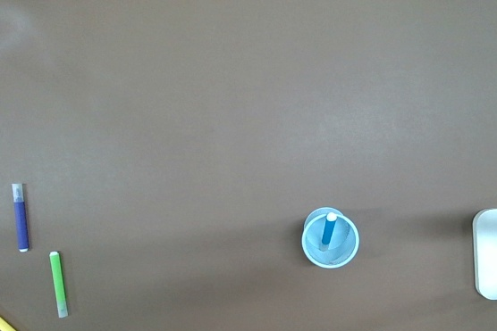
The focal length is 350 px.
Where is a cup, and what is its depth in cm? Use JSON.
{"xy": [342, 249], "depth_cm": 59.1}
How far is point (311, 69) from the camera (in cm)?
60.4
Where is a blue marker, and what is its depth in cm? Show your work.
Location: (16, 187)
Edges: (17, 184), (24, 251)
Size in pixels = √((24 − 17)² + (251 − 184)²) = 67 px
Real size ≈ 13.0 cm
Distance = focal length × real size / size in pixels = 350 × 13.0 / 67 = 67.9 cm
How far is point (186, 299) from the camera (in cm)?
67.0
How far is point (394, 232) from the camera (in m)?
0.630
